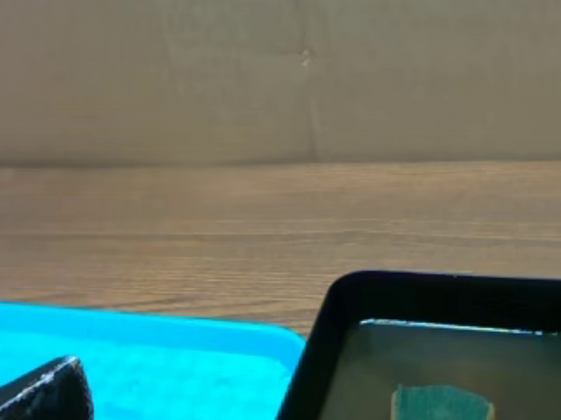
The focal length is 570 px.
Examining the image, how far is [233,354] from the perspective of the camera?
1.255 ft

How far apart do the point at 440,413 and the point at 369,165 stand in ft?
1.266

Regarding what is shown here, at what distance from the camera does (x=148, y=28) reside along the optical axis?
2.058 ft

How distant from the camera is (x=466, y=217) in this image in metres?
0.498

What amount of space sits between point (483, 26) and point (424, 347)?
352mm

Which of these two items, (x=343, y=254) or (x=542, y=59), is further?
(x=542, y=59)

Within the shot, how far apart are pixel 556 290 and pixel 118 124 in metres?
0.539

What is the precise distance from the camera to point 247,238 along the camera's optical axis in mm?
522

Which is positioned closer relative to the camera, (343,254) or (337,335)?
(337,335)

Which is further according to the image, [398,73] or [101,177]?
[101,177]

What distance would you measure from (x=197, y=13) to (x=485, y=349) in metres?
0.452

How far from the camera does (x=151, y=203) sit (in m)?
0.616

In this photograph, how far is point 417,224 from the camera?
49.9cm

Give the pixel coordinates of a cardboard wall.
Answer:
(362,11)

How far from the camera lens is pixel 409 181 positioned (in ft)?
1.907

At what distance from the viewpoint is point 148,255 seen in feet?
1.715

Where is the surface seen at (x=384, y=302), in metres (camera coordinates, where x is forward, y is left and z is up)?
(0.373, -0.070, -0.062)

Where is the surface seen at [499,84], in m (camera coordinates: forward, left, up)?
(0.566, -0.231, 0.133)
